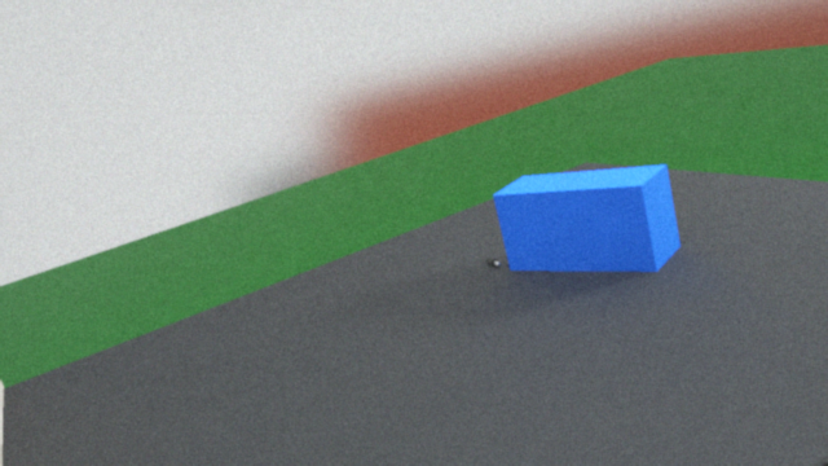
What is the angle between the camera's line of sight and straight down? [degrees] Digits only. 75
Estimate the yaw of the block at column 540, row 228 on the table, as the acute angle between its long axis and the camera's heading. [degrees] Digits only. 49
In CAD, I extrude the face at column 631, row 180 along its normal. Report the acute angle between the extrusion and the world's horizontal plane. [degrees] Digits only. 89
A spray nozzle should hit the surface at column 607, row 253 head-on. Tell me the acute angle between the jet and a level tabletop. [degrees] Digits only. 0
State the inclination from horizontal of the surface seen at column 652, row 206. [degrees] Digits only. 90
